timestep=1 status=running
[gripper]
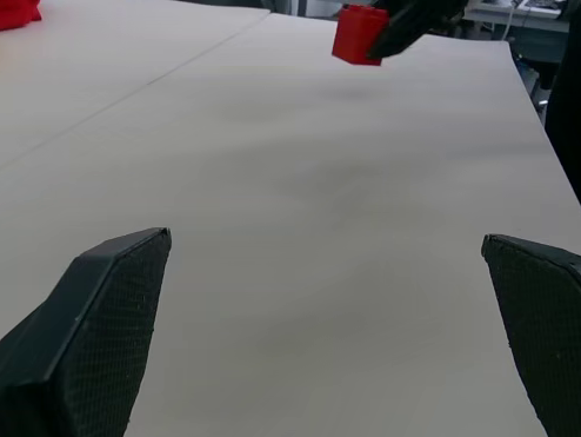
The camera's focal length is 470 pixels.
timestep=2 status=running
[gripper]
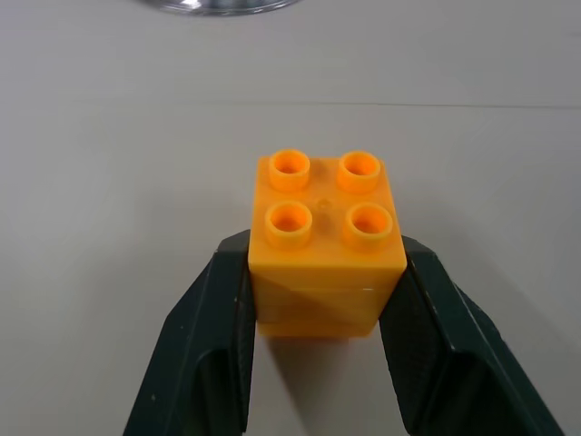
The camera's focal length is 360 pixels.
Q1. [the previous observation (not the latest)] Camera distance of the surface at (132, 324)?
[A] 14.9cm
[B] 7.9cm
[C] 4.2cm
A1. B

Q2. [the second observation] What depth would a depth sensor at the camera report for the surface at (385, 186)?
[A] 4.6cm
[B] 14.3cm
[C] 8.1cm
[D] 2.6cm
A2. C

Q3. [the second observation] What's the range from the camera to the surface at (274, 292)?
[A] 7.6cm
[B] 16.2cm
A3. A

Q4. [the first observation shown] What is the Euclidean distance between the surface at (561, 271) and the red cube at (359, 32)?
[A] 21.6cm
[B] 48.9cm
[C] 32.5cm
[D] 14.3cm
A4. C

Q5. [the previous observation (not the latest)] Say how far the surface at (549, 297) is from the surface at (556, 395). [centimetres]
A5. 1.6cm.

